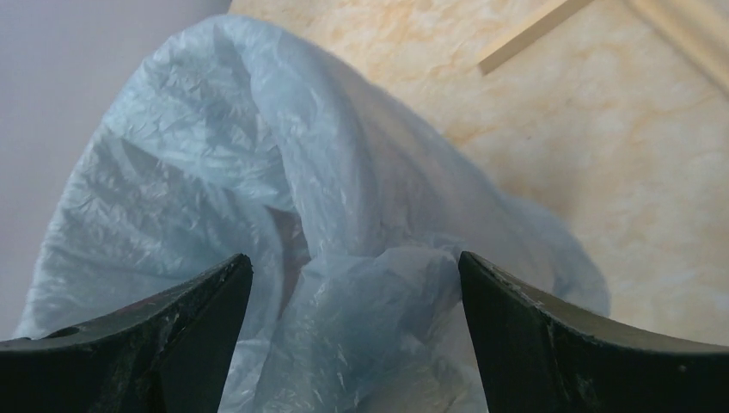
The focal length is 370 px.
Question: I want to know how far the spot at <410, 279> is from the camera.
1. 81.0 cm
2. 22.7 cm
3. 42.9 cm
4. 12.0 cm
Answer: 4.

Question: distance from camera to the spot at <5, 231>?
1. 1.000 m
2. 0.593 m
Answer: 2.

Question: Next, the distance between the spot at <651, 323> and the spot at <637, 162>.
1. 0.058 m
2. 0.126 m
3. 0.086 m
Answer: 2.

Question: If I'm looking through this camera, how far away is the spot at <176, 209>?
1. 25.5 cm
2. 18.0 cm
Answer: 1.

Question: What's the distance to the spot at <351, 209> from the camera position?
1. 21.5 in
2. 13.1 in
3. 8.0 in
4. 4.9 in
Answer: 4.

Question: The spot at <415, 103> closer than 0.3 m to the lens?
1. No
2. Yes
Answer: 1.

